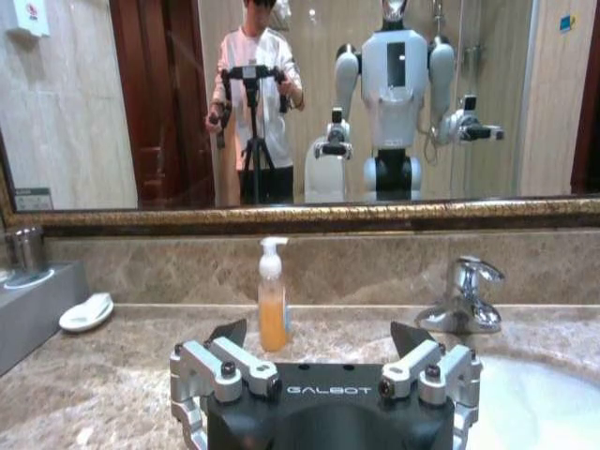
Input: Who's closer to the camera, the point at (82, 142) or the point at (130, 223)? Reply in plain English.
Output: Of the point at (82, 142) and the point at (130, 223), nearest the camera position is the point at (130, 223).
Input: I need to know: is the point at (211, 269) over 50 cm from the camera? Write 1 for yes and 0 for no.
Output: 1
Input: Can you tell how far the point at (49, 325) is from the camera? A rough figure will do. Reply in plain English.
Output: Measured from the camera, the point at (49, 325) is 63 cm away.
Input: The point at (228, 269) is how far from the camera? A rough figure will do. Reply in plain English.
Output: The distance from the camera to the point at (228, 269) is 68 cm.
